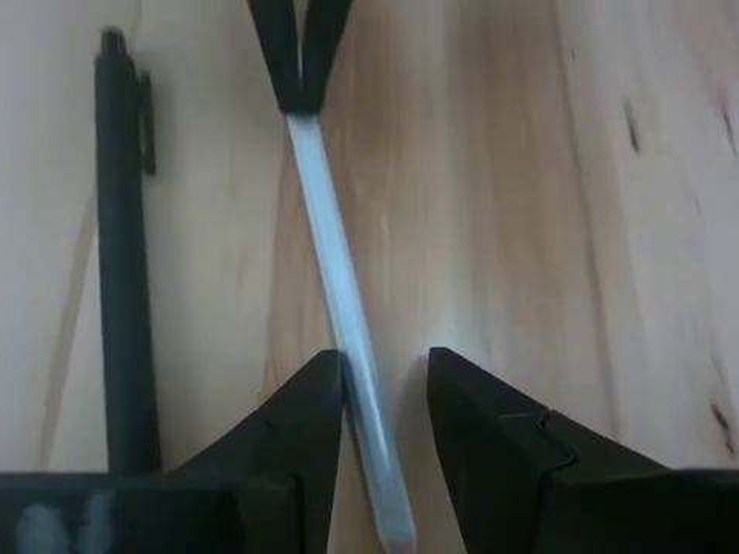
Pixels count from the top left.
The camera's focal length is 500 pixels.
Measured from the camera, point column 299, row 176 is 121 mm away.
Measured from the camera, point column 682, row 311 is 118 mm away.
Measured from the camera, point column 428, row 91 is 132 mm away.
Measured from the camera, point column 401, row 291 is 114 mm away.
